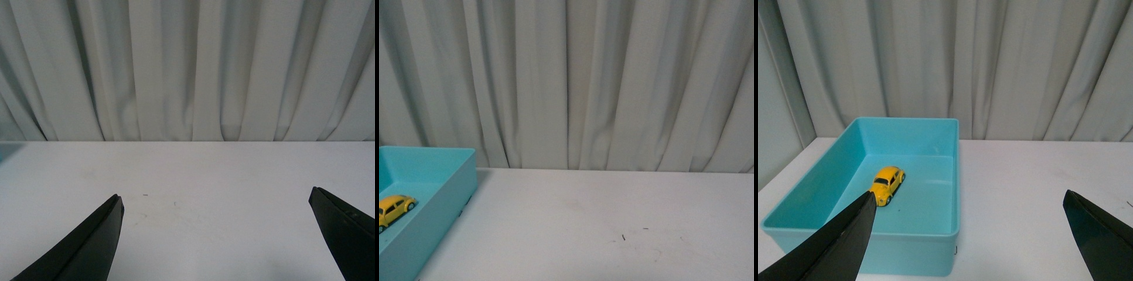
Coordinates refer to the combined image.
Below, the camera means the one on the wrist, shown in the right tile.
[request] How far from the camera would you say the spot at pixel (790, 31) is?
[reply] About 506 mm
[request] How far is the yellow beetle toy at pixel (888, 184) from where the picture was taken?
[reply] About 431 mm
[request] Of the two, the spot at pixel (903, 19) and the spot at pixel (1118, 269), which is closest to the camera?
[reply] The spot at pixel (1118, 269)
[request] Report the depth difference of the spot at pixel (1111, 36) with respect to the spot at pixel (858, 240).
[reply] About 428 mm
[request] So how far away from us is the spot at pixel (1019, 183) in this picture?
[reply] About 506 mm
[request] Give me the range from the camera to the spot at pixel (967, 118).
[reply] About 605 mm
